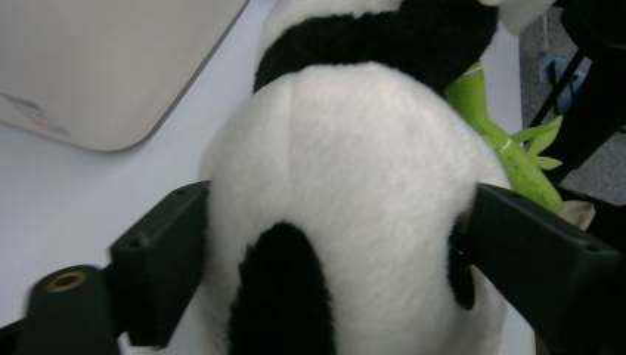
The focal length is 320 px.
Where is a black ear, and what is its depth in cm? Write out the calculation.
Location: (281, 318)
Endpoints: (239, 289), (327, 289)
Apparent span = 327 - 239 = 88 px
Physical span ~ 2.4 cm
Depth = focal length * physical span / apparent span = 320 * 2.4 / 88 = 8.7 cm
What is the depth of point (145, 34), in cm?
20.0
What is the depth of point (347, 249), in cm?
8.1
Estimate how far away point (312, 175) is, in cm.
8.7
